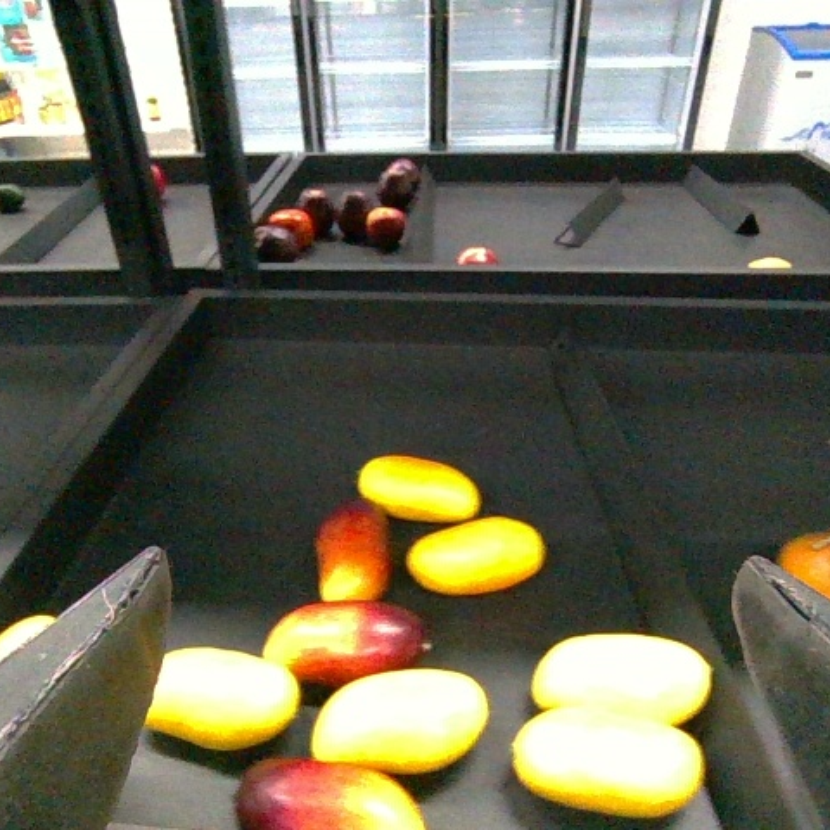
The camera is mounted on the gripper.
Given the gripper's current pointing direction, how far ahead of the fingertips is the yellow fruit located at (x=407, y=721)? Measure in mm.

204

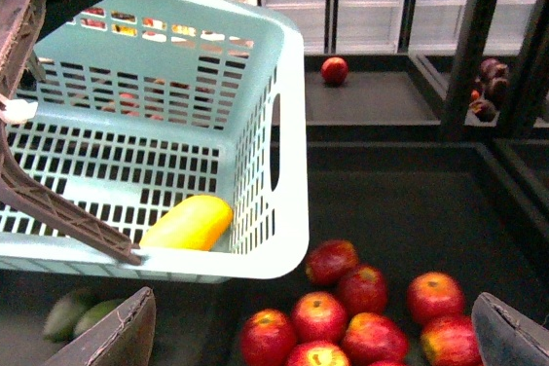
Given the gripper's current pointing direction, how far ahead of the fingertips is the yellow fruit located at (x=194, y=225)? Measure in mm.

284

